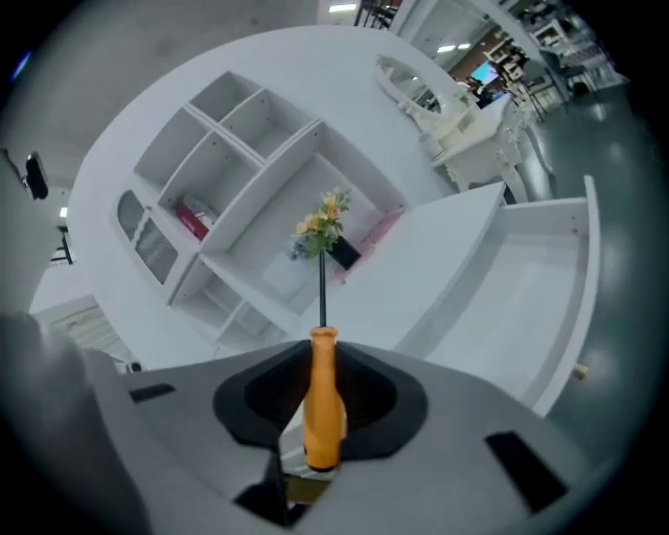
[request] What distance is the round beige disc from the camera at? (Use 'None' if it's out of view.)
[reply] None
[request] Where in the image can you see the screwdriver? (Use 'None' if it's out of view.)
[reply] column 322, row 409
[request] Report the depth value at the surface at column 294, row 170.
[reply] 70.0 cm.
